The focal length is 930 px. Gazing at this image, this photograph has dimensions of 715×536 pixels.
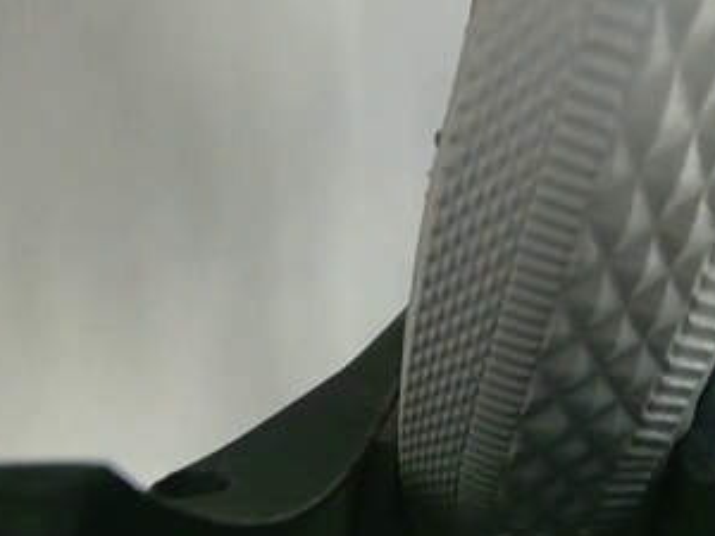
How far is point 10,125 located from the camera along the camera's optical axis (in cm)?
25.3

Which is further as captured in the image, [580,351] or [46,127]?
[46,127]

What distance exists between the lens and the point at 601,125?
0.209ft

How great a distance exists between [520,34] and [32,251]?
225 millimetres

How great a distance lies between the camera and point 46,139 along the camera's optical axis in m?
0.27

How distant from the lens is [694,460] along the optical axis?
0.253 feet

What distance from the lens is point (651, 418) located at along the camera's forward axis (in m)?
0.08

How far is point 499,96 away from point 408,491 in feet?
0.13

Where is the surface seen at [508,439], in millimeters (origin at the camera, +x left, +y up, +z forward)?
(-13, -15, 80)

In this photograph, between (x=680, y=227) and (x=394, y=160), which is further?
(x=394, y=160)

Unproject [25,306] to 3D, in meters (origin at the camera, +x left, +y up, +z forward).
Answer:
(0.087, -0.009, 0.271)

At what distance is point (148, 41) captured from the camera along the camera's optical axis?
0.952 feet

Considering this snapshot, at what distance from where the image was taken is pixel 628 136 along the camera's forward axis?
0.06 meters

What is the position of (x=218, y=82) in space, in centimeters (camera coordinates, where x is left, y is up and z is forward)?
(4.6, 6.3, 32.4)

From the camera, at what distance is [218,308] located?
1.151 feet

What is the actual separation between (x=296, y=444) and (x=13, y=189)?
0.19 m

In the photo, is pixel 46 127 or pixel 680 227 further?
pixel 46 127

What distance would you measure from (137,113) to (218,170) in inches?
1.83

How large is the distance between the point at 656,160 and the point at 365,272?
0.39 metres

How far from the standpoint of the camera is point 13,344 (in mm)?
270

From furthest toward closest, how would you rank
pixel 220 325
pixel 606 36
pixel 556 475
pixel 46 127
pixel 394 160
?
pixel 394 160 > pixel 220 325 > pixel 46 127 > pixel 556 475 > pixel 606 36

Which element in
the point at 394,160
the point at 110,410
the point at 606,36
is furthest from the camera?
the point at 394,160

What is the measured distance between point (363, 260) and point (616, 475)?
36.8 centimetres
